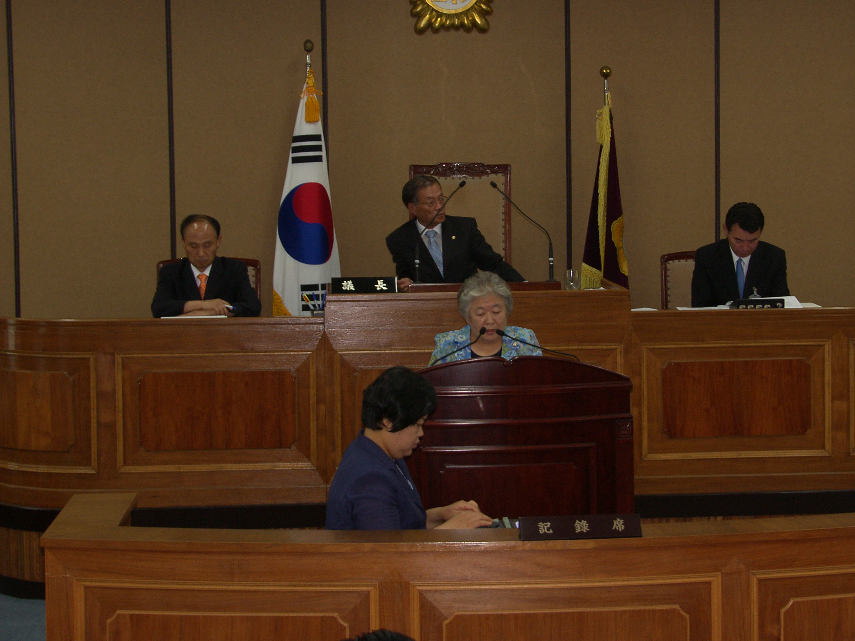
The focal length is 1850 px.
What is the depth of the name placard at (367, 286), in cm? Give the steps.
Opposite edges: (330, 285), (397, 284)
Actual size parallel to the image plane: about 29.1 cm
Apparent size = sqrt((397 - 330)^2 + (285 - 284)^2) = 67 px
Depth = focal length * actual size / apparent size = 1850 * 29.1 / 67 = 803.5 cm
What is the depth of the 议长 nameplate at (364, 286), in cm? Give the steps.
Opposite edges: (330, 285), (396, 284)
Actual size parallel to the image plane: about 28.9 cm
Apparent size = sqrt((396 - 330)^2 + (285 - 284)^2) = 66 px
Depth = focal length * actual size / apparent size = 1850 * 28.9 / 66 = 810.1 cm
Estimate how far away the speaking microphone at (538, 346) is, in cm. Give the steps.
Opposite edges: (495, 331), (579, 360)
Actual size parallel to the image plane: about 33.0 cm
Apparent size = sqrt((579 - 495)^2 + (360 - 331)^2) = 89 px
Depth = focal length * actual size / apparent size = 1850 * 33.0 / 89 = 686.0 cm
